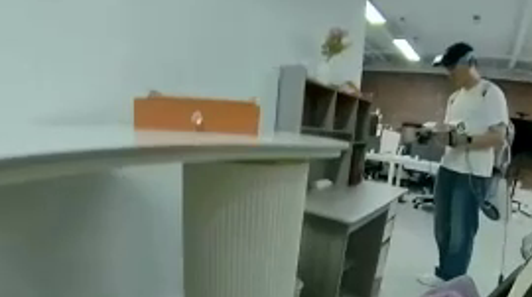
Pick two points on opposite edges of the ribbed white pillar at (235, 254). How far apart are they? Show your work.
Real span ≈ 24.9 cm
Opposite edges: (184, 254), (296, 254)
Span in pixels = 296 - 184 = 112 px
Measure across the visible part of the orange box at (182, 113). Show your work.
Real span ≈ 23.5 cm
Opposite edges: (134, 111), (258, 118)
Span in pixels = √((258 - 134)² + (118 - 111)²) = 124 px
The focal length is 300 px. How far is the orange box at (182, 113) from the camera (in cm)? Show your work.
Depth = focal length · real span / span in pixels = 300 · 23.5 / 124 = 56.9 cm
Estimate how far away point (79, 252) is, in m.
0.747
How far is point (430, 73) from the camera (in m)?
4.476
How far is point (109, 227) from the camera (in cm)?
80.8
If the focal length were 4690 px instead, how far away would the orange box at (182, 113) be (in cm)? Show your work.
Depth = focal length · real span / span in pixels = 4690 · 23.5 / 124 = 888.8 cm
